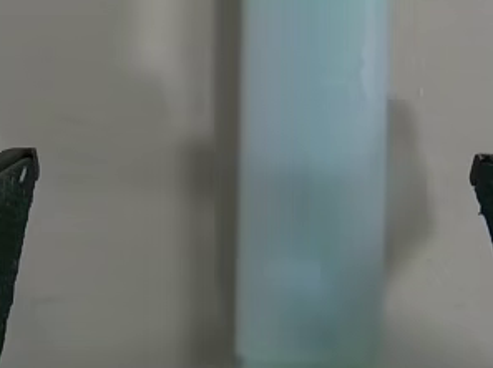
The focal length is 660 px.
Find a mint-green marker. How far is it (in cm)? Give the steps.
Pixel: (309, 158)
Endpoints: (241, 71), (387, 73)
Apparent size = √((387 - 241)² + (73 - 71)²) = 146 px
True size ≈ 2.5 cm
Distance from the camera = focal length · true size / apparent size = 660 · 2.5 / 146 = 11.3 cm
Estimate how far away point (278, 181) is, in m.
0.11
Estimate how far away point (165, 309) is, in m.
0.13
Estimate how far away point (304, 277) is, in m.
0.11
